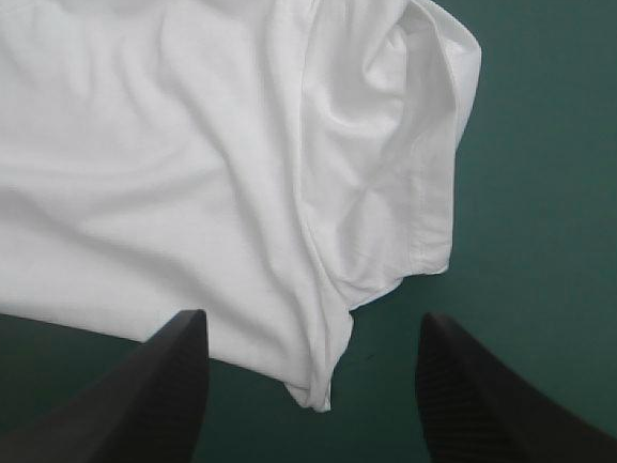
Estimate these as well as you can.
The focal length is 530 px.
Q1. How far off is pixel column 433, row 166 from pixel column 16, row 144 in m? Answer in a sentence.
A1. A straight line from pixel column 16, row 144 to pixel column 433, row 166 would be 0.255m long.

Q2. Is the gap between the camera and pixel column 386, row 186 smaller than 0.66m?
A2. yes

Q3. depth of pixel column 433, row 166
Answer in m. Answer in a sentence.
A3. Pixel column 433, row 166 sits 0.299m from the camera.

